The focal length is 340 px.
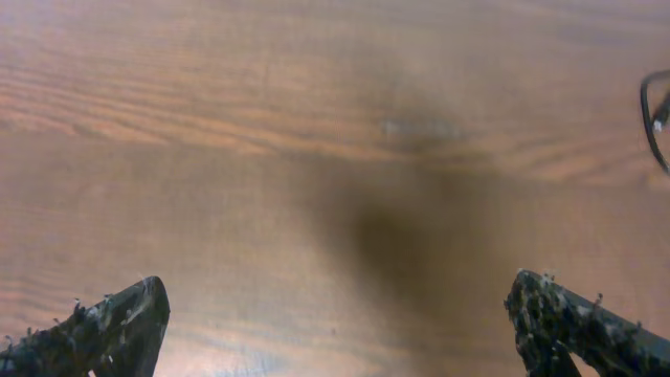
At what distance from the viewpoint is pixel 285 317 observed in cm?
27.1

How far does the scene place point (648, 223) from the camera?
31.4 cm

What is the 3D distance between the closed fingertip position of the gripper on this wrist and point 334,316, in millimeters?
191

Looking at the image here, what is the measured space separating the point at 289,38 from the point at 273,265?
0.259 meters

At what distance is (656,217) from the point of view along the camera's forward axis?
12.49 inches

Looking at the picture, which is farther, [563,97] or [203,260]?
[563,97]

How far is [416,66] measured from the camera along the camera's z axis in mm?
380

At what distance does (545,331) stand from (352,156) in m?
0.262

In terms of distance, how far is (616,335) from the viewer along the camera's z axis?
63 millimetres

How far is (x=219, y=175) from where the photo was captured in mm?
319

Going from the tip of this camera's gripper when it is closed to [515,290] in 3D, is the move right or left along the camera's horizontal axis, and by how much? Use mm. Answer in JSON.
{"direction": "right", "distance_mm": 51}

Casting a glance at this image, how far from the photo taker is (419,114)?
354 millimetres

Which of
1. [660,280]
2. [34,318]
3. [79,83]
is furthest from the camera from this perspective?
[79,83]

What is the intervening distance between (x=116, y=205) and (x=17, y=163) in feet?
0.361

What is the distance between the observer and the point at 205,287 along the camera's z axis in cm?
27.8

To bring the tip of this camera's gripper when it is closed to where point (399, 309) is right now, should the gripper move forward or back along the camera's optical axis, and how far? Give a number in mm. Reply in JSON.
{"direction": "forward", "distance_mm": 182}

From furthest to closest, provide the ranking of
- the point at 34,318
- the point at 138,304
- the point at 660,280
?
the point at 660,280, the point at 34,318, the point at 138,304

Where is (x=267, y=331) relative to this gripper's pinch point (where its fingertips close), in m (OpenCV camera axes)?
(-0.051, 0.079, 0.172)

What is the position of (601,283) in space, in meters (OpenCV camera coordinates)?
(0.233, 0.083, 0.291)

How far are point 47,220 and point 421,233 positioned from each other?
33.0cm

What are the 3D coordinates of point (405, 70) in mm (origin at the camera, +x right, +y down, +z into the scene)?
(82, -129, 377)

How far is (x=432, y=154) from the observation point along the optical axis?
0.336 m

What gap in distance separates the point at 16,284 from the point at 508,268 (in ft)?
1.348

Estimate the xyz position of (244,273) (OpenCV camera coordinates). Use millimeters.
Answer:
(-73, 73, 284)

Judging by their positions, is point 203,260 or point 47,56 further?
point 47,56

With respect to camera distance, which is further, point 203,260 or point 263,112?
point 263,112

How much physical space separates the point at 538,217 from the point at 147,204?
0.359 metres
